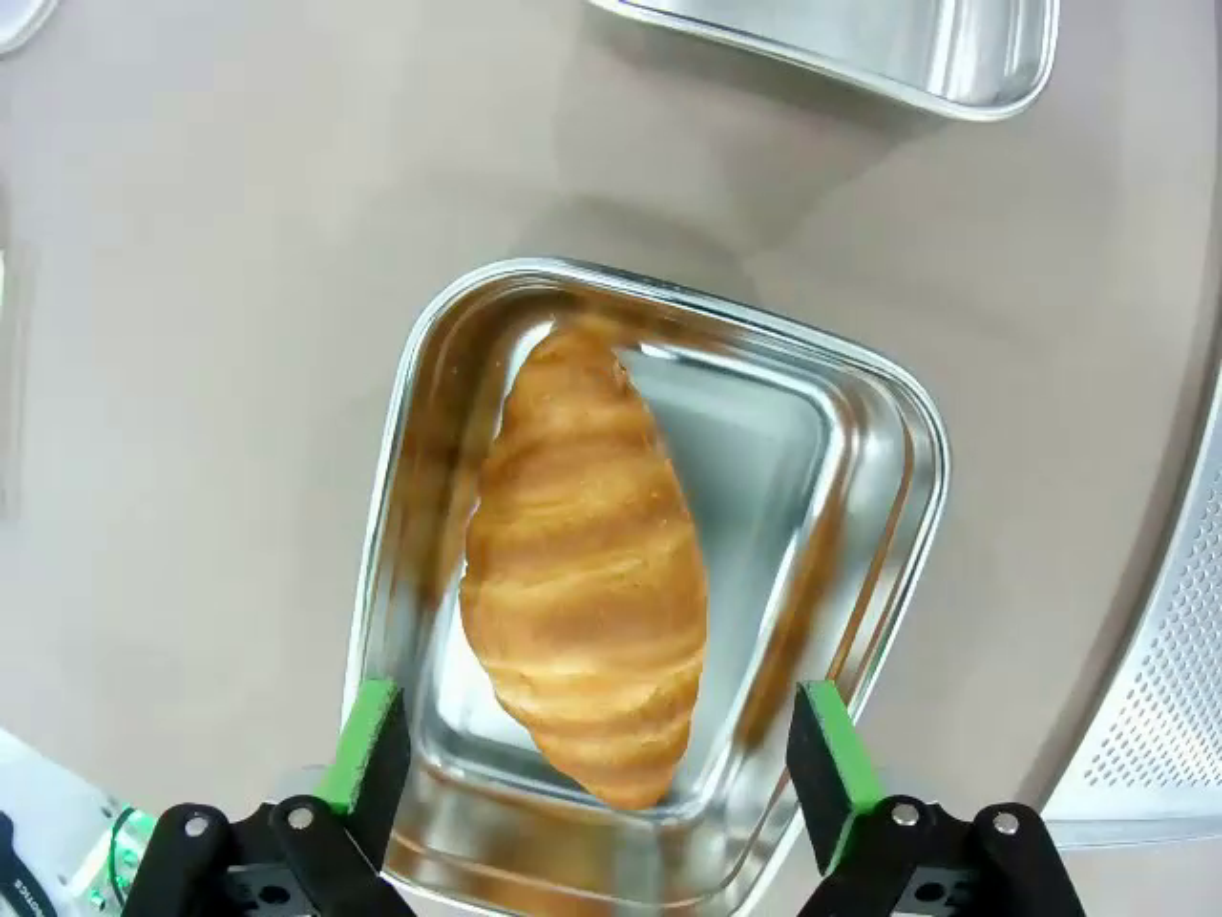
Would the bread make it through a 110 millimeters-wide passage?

Yes

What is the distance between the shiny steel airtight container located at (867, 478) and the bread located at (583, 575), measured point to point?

Close to 80 millimeters.

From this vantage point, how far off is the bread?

169 millimeters.

